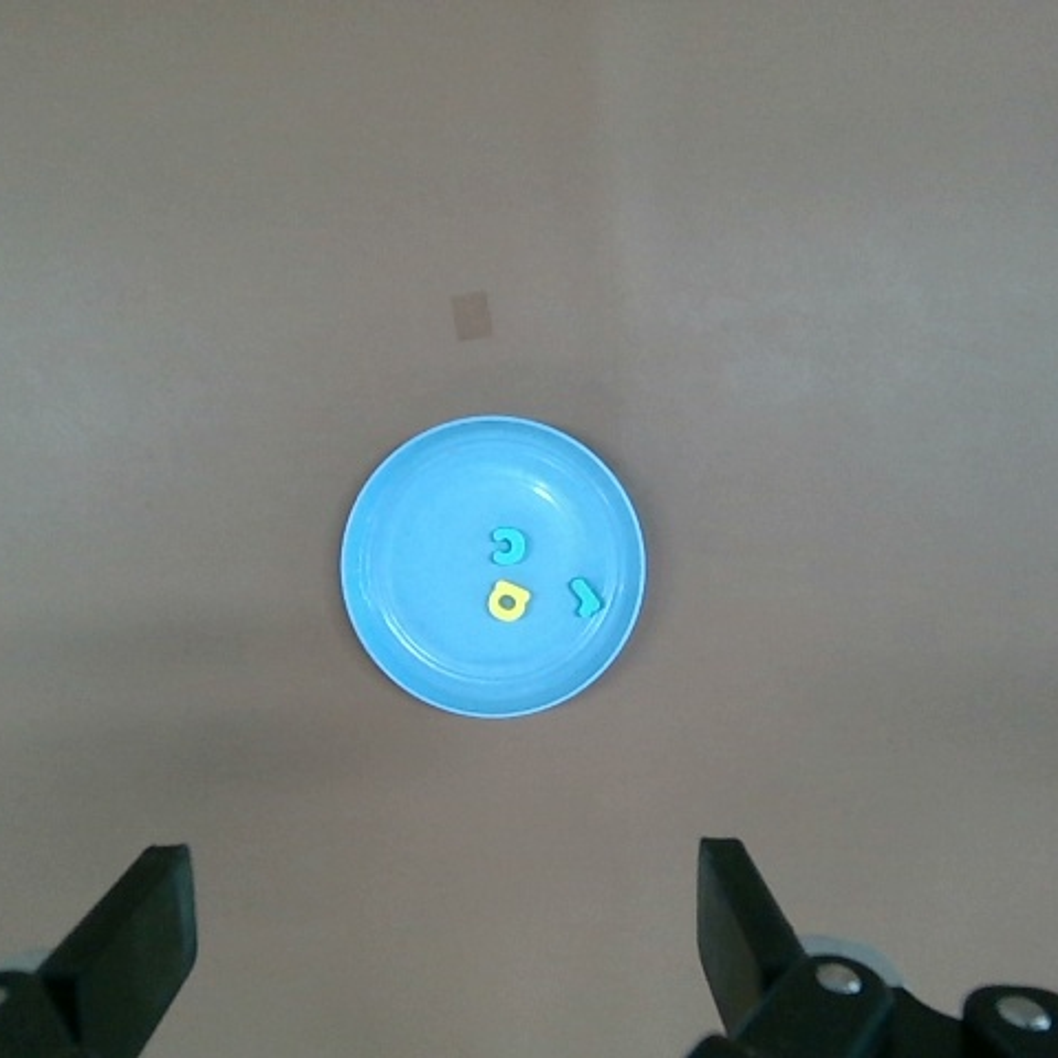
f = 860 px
Looking at the picture, what's the actual width of the round mid-blue plate at x=490, y=545? No need to be exact. Reply in plain English.
Close to 20 cm.

How far off is the round mid-blue plate at x=490, y=545 from whoever took this picture? No need to be exact. Reply in plain English.
I'd say 57 cm.

